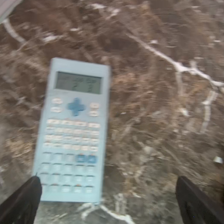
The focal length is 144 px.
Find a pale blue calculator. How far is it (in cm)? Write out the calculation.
Pixel: (72, 129)
Opposite edges: (38, 128), (106, 134)
Span in pixels = √((106 - 38)² + (134 - 128)²) = 68 px
True span ≈ 8.2 cm
Distance from the camera = focal length × true span / span in pixels = 144 × 8.2 / 68 = 17.4 cm
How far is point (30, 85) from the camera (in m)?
0.20
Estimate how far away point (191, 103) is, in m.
0.23
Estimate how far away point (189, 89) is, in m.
0.23
